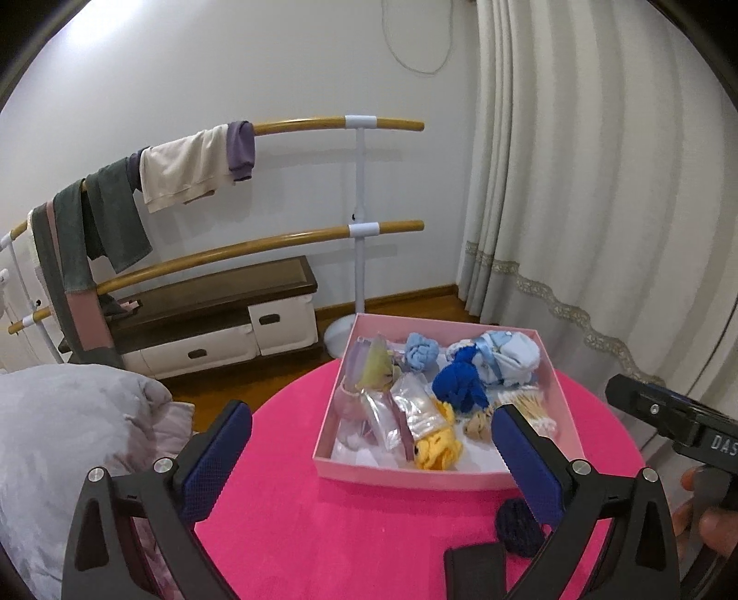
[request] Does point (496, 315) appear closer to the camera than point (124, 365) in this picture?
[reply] No.
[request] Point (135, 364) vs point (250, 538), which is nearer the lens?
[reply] Point (250, 538).
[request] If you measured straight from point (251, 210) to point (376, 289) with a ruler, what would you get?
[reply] 90.9 cm.
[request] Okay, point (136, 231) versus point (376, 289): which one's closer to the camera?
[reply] Point (136, 231).
